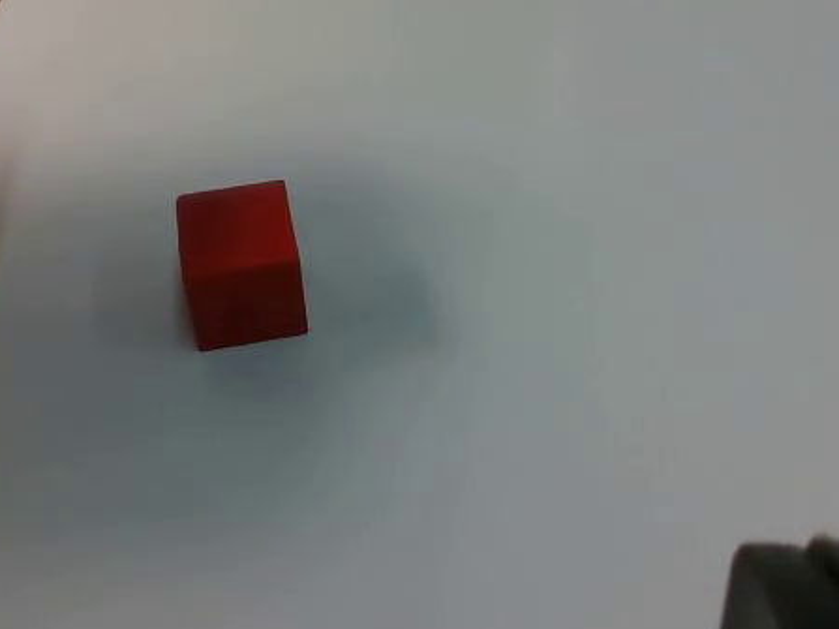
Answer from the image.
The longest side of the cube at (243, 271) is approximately 0.067m.
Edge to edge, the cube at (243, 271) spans 0.047m.
